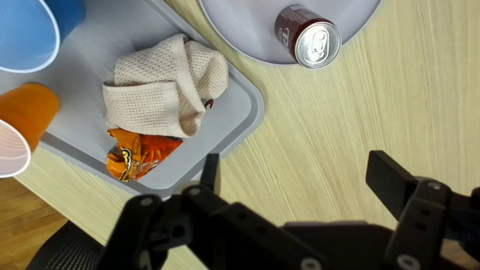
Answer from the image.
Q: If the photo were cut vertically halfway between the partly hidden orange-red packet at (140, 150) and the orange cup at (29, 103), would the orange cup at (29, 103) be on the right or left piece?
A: left
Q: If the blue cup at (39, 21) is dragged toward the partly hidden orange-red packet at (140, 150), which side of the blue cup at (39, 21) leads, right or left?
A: right
